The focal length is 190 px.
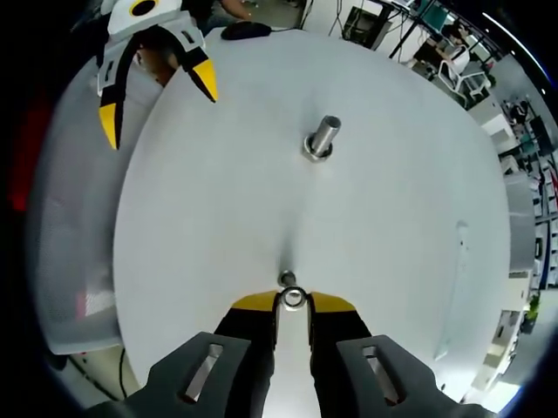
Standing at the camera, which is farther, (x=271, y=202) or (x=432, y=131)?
(x=432, y=131)

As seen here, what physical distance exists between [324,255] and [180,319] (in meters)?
0.19

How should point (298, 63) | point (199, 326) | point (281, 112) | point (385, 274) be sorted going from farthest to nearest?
point (298, 63)
point (281, 112)
point (385, 274)
point (199, 326)

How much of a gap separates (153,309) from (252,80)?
0.36 m

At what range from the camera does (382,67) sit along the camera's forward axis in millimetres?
293

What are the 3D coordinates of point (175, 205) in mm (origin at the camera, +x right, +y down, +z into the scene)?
(-129, -8, 191)

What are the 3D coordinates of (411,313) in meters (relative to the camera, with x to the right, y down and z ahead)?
(0.195, 0.154, 0.204)

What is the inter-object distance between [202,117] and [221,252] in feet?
0.60

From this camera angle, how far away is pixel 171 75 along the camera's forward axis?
225 mm

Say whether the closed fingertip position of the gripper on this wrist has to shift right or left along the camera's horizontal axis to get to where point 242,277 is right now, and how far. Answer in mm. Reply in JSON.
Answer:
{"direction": "left", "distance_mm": 50}

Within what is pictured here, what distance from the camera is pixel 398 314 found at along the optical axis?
20.1cm

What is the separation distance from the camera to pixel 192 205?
19.4cm

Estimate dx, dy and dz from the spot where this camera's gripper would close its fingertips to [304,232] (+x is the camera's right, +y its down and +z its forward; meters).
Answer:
(0.018, -0.040, 0.078)

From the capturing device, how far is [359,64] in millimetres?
280

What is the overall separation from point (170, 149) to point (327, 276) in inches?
10.03

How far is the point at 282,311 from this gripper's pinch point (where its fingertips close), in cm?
7.7

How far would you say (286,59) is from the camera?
0.25 metres

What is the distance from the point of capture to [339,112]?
0.790 feet

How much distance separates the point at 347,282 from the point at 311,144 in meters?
0.17

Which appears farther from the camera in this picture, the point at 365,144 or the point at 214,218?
the point at 365,144

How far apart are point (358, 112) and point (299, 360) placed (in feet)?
1.19

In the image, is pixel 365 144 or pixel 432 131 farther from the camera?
pixel 432 131

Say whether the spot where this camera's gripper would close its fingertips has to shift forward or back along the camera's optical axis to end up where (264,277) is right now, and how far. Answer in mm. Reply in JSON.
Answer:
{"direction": "forward", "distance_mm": 65}

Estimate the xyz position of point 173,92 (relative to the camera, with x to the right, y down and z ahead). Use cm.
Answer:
(-18.5, -20.0, 21.8)

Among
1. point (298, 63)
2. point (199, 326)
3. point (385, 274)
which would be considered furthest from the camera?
point (298, 63)

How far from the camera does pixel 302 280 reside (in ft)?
0.64

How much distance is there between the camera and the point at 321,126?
166mm
